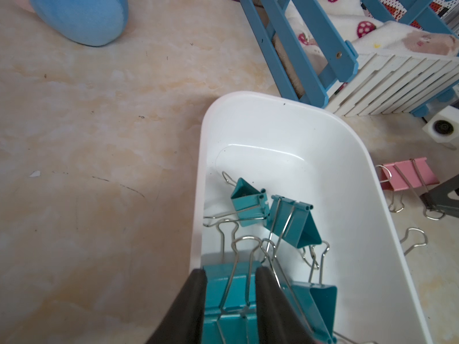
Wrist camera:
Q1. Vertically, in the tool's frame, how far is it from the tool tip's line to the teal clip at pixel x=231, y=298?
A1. Should be 0.065 m down.

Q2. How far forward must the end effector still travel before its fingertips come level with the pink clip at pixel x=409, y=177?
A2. Approximately 0.141 m.

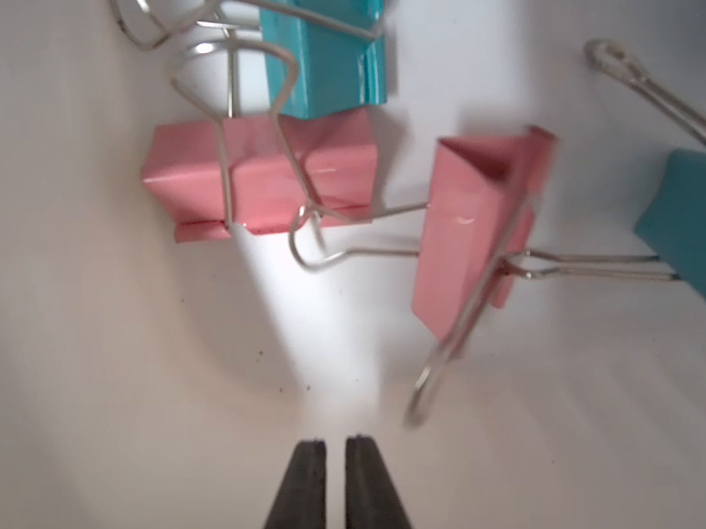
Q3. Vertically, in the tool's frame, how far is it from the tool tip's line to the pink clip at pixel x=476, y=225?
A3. Should be 0.046 m up.

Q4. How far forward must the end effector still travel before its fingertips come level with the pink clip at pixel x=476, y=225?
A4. Approximately 0.024 m.

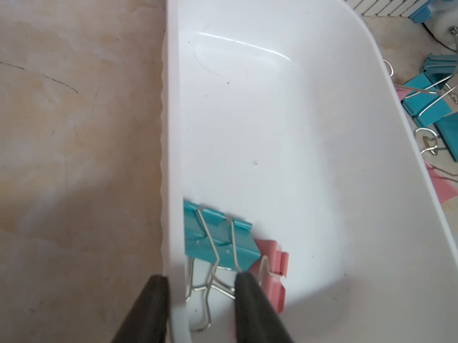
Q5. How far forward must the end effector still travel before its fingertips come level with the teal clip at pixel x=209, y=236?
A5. Approximately 0.048 m.

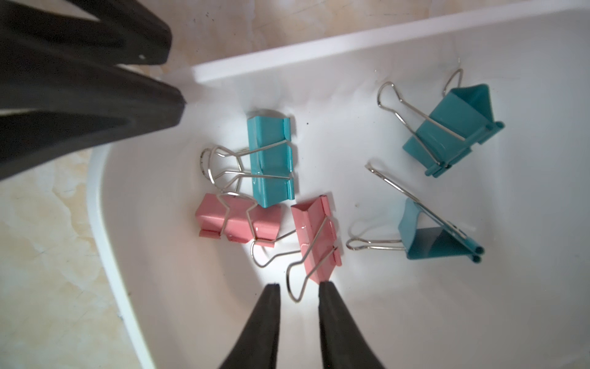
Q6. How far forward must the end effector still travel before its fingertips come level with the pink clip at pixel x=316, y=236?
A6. Approximately 0.050 m.

